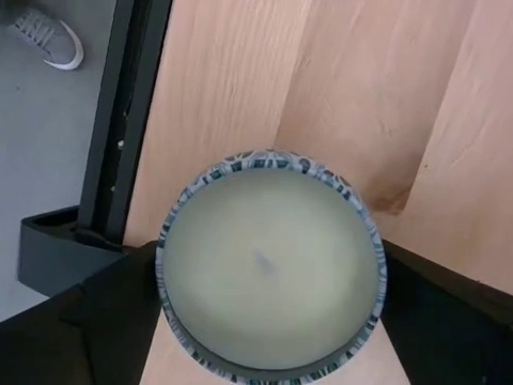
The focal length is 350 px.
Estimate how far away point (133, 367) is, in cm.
8.1
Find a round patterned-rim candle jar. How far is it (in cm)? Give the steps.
Position in the image: (273, 273)
Endpoints: (156, 267), (385, 267)
Size in pixels = 385 − 156 = 229 px
Actual size ≈ 5.7 cm
Depth = focal length × actual size ÷ size in pixels = 350 × 5.7 ÷ 229 = 8.7 cm
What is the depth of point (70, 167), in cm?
105.0
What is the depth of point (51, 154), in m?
1.052
